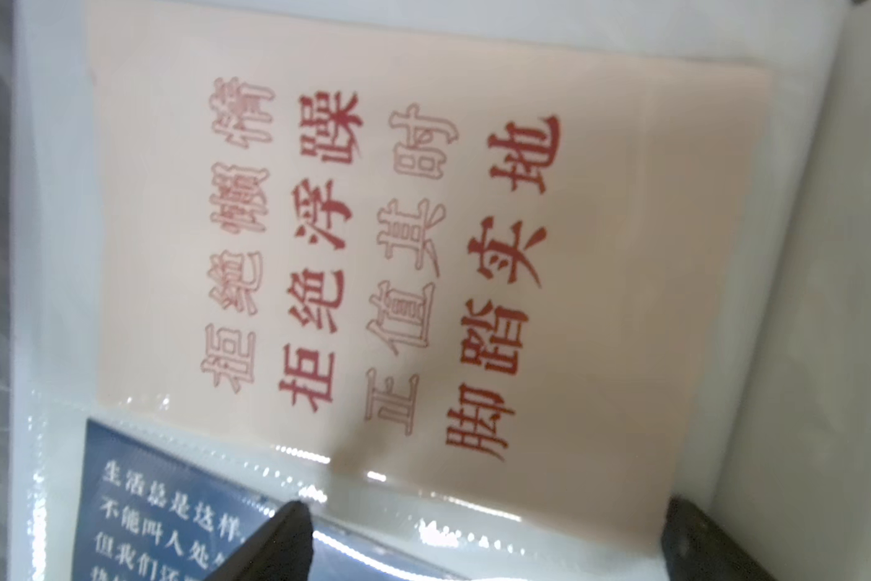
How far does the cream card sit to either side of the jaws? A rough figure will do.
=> 14 millimeters to the left
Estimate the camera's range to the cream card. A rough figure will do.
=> about 86 millimeters
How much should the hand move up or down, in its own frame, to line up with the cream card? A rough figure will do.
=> 57 millimeters up
